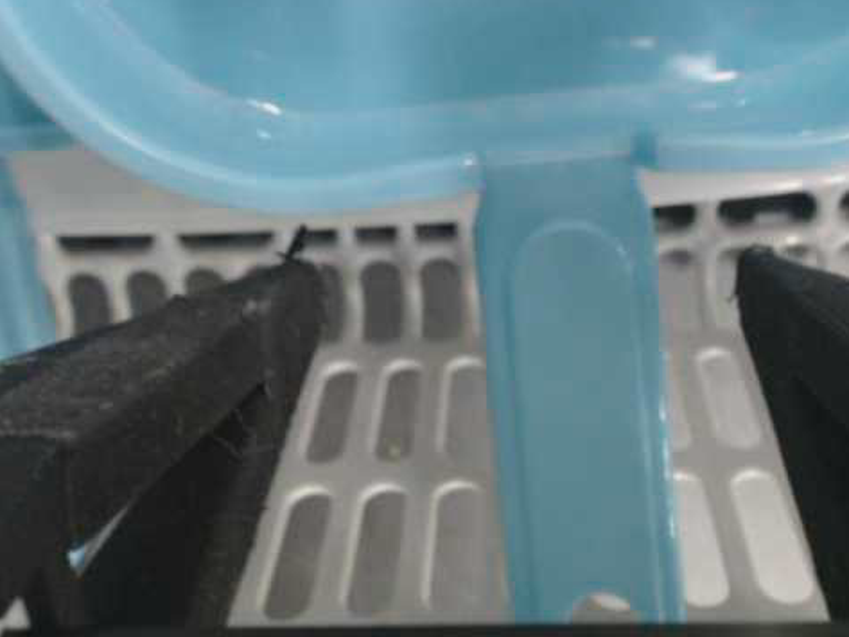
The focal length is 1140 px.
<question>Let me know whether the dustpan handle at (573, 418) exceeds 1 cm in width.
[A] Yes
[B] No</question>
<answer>[A]</answer>
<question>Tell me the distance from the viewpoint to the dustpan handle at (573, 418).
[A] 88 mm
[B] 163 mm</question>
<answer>[B]</answer>
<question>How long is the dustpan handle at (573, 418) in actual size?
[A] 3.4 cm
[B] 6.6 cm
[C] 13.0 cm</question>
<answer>[B]</answer>
